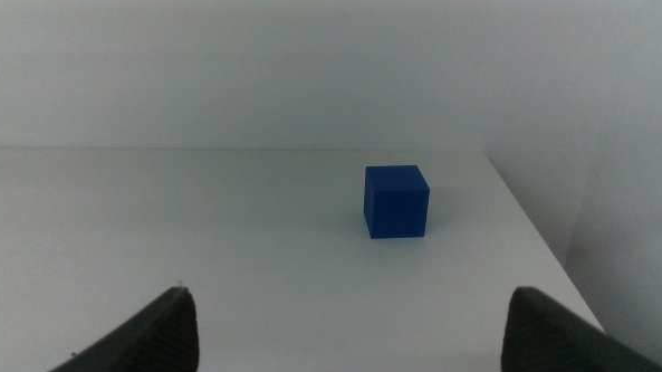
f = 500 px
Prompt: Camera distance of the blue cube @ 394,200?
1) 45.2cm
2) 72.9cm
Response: 1) 45.2cm

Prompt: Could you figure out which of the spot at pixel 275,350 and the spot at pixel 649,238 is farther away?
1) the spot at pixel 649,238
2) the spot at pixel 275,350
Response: 1) the spot at pixel 649,238

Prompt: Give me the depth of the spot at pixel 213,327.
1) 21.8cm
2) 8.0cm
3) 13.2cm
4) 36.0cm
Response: 4) 36.0cm

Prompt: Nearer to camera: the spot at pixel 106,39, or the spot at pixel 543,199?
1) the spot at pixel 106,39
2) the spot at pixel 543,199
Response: 1) the spot at pixel 106,39

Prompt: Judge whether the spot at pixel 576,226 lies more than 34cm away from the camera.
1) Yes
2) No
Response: 1) Yes

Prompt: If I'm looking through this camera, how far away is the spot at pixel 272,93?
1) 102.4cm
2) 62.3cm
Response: 2) 62.3cm

